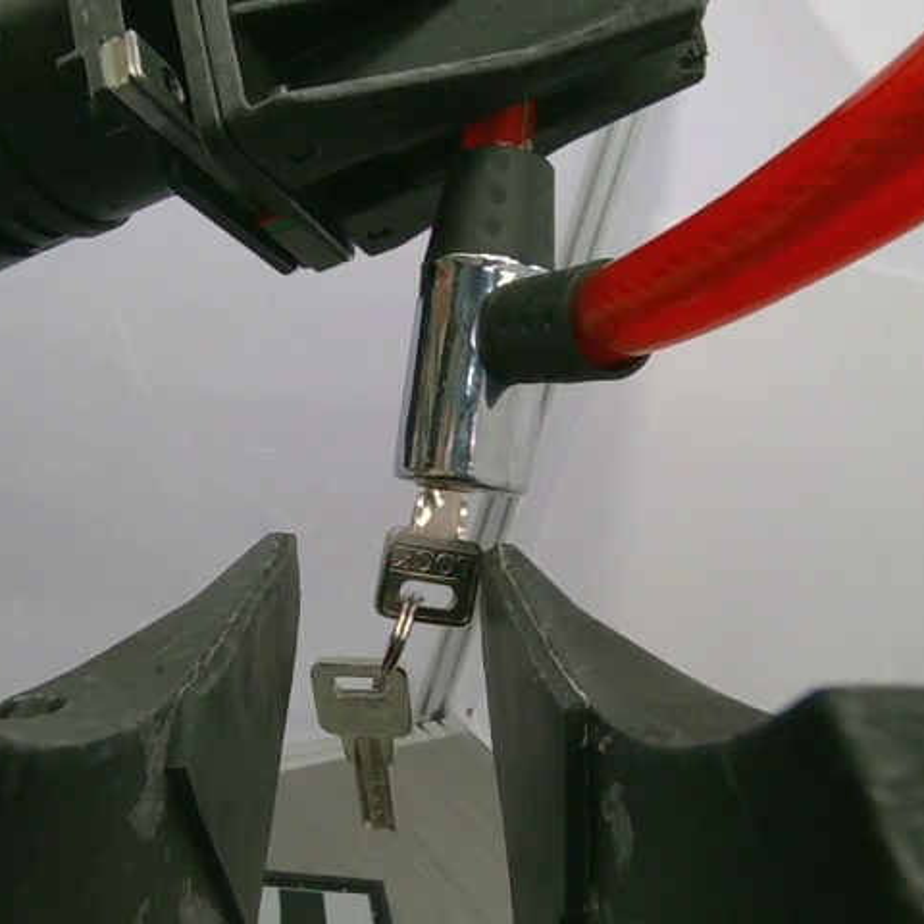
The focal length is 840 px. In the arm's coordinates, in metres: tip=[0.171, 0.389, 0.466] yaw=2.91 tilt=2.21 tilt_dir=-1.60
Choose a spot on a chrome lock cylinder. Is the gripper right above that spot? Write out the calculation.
Chrome lock cylinder: at (457, 376)
Where the gripper would land: (385, 558)
Error right in the image ≈ 0.003 m
Error up in the image ≈ -0.003 m
Image right, in the arm's axes = (cos(yaw), sin(yaw)) = (cos(2.91), sin(2.91)) = (-0.973, 0.230)
Image up, in the arm's axes = (-sin(yaw), cos(yaw)) = (-0.230, -0.973)
Move = error right × image right + error up × image up = 0.003 × (-0.973, 0.230) + (-0.003) × (-0.230, -0.973) = (-0.002, 0.004) m
Goal = tip + move = (0.171, 0.389) + (-0.002, 0.004) = (0.169, 0.393) m
Distance to move = √((-0.002)² + 0.004²) = 0.004 m
Lined up (within 0.02 m)? 0.004 < 0.02, so yes
